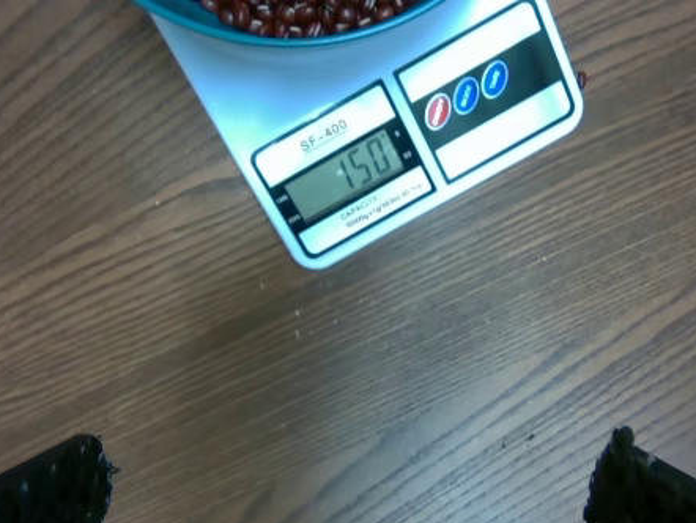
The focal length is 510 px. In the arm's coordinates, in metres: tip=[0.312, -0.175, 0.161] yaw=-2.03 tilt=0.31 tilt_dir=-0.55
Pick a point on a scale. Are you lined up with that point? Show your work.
Scale: pixel (389, 150)
Going straight down, the gripper lands at: (349, 303)
Gap right in the picture ≈ 0.018 m
Gap up in the picture ≈ 0.075 m
Picture right, in the arm's axes = (cos(yaw), sin(yaw)) = (cos(-2.03), sin(-2.03)) = (-0.443, -0.896)
Picture up, in the arm's axes = (-sin(yaw), cos(yaw)) = (0.896, -0.443)
Move = gap right × picture right + gap up × picture up = 0.018 × (-0.443, -0.896) + 0.075 × (0.896, -0.443) = (0.059, -0.049) m
Target = tip + move = (0.312, -0.175) + (0.059, -0.049) = (0.371, -0.224) m
Distance to move = √(0.059² + (-0.049)²) = 0.077 m
Lined up (within 0.02 m)? 0.077 ≥ 0.02, so no
